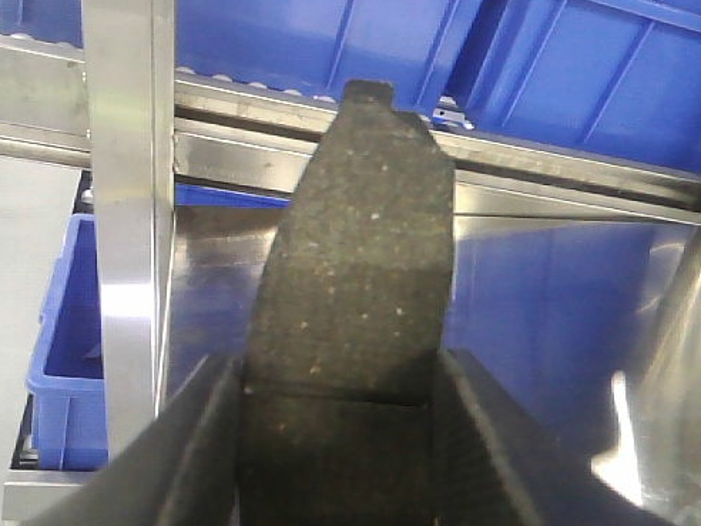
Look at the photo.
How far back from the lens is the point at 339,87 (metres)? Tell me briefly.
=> Close to 0.716m.
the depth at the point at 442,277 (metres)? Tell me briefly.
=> I'd estimate 0.118m.
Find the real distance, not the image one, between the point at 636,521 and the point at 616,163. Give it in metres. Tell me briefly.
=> 0.722m
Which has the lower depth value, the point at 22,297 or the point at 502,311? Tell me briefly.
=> The point at 502,311 is closest.
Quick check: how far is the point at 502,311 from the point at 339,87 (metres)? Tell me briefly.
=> ~0.297m
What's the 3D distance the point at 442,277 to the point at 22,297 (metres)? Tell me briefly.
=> Best guess: 1.701m.
